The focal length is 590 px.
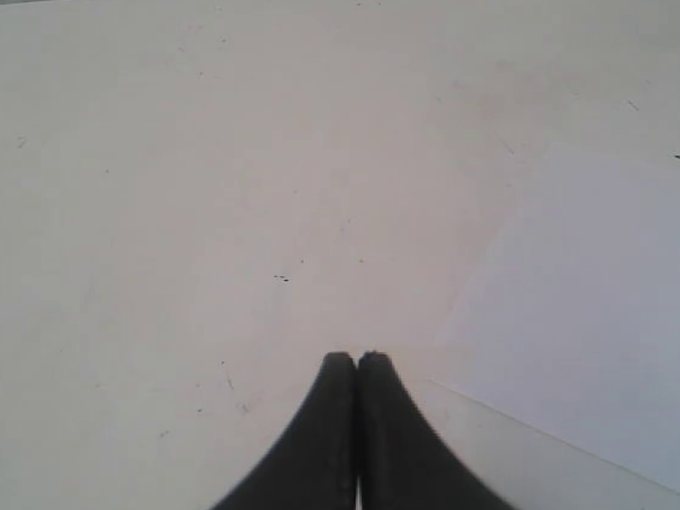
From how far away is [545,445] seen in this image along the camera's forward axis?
0.804 ft

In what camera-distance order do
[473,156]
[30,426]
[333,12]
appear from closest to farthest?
[30,426] → [473,156] → [333,12]

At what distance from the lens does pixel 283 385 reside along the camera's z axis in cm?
27.4

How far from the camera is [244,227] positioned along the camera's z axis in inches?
14.08

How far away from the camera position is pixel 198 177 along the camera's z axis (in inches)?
15.70

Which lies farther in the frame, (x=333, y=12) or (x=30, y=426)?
(x=333, y=12)

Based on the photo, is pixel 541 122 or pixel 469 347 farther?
pixel 541 122

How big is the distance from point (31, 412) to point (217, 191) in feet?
0.56

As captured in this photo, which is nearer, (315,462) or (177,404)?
(315,462)

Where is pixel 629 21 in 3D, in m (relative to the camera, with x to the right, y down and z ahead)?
(0.258, -0.208, 0.523)

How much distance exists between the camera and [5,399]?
0.28 meters

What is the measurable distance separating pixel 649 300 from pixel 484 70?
0.831 feet

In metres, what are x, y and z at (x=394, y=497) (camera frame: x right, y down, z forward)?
(0.006, 0.028, 0.071)

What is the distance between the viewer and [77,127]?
457 mm

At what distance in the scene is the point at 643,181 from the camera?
1.191ft

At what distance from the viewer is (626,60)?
1.554 feet

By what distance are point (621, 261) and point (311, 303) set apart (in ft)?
0.55

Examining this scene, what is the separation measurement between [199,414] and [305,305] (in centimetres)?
7.5

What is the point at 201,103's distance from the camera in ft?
1.54

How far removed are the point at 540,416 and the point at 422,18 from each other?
42.4 cm

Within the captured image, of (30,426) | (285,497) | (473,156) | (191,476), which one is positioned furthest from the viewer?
(473,156)

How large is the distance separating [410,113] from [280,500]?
15.62 inches

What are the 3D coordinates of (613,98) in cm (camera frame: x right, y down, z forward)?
(20.1, -11.6, 43.5)
